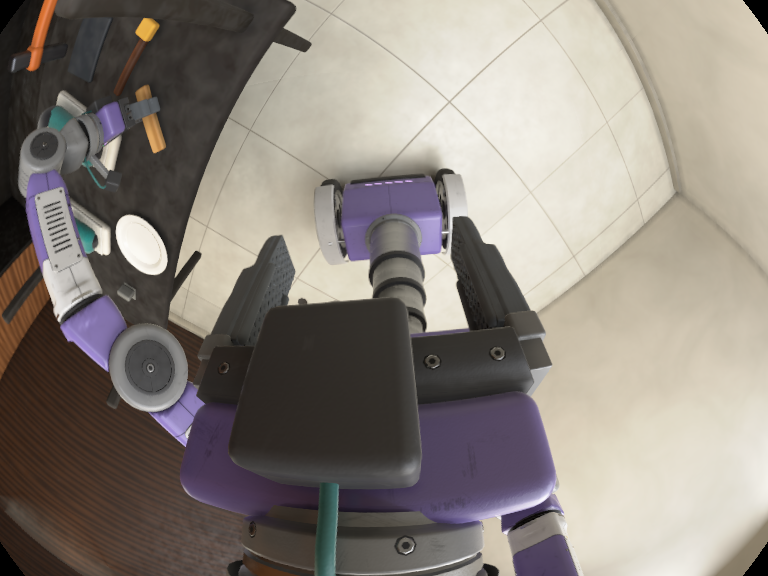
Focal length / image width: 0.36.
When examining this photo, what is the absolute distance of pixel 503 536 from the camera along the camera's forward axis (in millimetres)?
1076

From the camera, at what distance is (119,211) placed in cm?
40.6

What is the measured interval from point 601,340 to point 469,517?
1.809 meters

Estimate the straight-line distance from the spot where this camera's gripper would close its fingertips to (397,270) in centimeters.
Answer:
55.5

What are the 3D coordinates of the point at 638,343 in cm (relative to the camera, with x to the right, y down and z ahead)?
(142.7, 31.1, 106.9)

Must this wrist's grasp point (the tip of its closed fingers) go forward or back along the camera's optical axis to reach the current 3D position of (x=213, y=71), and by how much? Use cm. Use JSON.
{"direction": "forward", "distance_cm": 11.8}

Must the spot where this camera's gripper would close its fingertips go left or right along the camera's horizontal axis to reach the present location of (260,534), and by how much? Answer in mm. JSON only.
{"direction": "left", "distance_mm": 16}

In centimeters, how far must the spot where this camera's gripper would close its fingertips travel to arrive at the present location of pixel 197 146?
42.4

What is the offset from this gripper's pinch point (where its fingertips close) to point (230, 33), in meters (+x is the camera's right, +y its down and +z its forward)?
(-0.215, -0.347, 0.081)

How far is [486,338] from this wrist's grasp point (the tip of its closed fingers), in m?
0.100

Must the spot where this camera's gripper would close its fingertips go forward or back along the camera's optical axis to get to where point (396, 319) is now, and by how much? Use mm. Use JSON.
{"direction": "back", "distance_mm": 104}

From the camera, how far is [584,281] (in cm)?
155.0

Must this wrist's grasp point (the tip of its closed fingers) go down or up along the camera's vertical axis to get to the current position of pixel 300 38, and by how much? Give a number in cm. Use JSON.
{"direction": "up", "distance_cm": 54.5}

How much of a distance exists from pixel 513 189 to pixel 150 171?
137.6cm

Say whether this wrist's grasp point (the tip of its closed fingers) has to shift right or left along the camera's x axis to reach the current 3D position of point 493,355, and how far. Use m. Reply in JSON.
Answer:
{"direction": "right", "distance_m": 0.038}

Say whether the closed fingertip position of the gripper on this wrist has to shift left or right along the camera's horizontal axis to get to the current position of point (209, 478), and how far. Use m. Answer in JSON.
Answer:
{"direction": "left", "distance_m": 0.033}

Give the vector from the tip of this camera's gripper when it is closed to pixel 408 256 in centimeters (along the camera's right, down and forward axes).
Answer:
(7.5, -6.1, 59.2)

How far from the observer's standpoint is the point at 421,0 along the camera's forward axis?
631 mm

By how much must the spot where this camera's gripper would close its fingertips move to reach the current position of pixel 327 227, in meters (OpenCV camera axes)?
(-0.187, -0.186, 0.780)

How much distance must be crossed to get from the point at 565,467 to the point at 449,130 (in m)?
1.815
